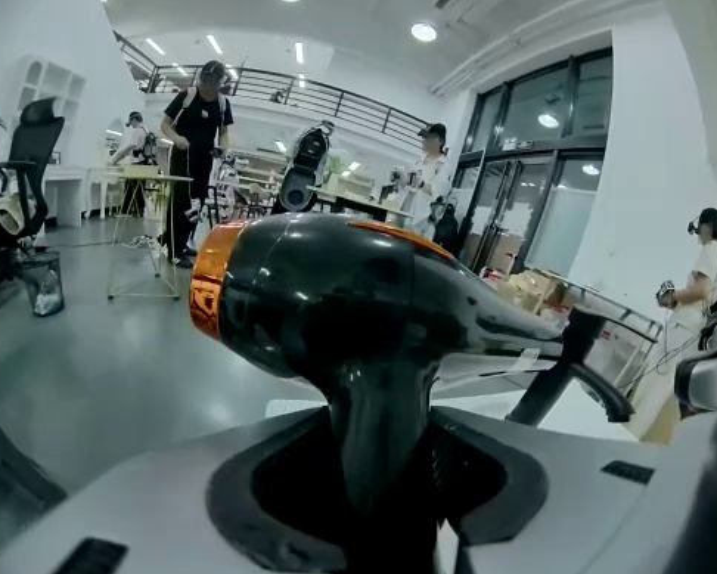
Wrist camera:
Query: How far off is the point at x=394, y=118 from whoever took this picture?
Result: about 507.3cm
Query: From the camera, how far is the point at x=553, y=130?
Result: about 239.6cm
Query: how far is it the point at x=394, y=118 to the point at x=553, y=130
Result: about 388.8cm
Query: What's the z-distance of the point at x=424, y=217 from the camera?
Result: about 177.2cm
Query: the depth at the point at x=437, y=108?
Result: about 503.5cm
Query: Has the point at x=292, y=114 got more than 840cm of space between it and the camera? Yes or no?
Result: no
